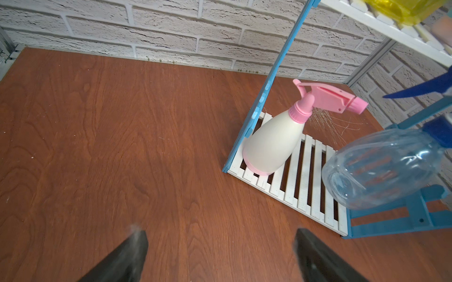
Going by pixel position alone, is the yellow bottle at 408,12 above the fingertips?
Yes

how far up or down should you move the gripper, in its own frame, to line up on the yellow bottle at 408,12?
Up 13.3 cm

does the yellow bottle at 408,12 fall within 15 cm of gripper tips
No

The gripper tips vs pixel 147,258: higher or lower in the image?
Higher

